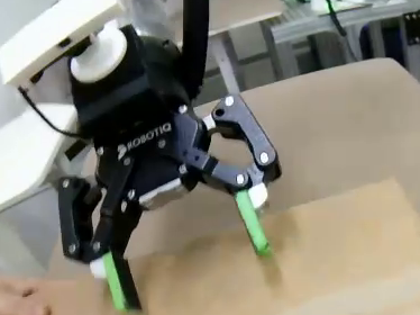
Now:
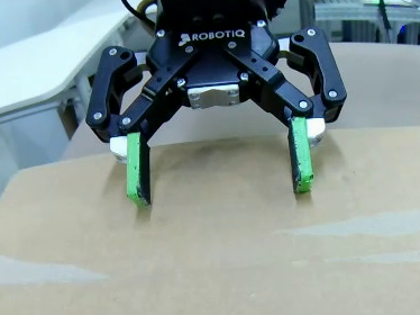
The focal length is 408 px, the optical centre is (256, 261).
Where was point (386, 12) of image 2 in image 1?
[340, 20]
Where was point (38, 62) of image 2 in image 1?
[18, 153]
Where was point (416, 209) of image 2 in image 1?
[343, 290]
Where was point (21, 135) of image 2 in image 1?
[22, 215]
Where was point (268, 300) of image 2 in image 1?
out of view
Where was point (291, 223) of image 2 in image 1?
out of view
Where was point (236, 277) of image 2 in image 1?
out of view
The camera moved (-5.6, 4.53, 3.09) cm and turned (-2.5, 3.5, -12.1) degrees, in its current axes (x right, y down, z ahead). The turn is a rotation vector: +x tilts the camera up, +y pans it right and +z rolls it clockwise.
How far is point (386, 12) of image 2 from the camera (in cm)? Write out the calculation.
Match in image 1: (340, 20)
Lens distortion: too large to triangulate
Estimated depth ≈ 126.1 cm
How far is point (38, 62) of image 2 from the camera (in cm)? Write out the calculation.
Match in image 1: (18, 153)
Lens distortion: too large to triangulate
Estimated depth ≈ 82.4 cm
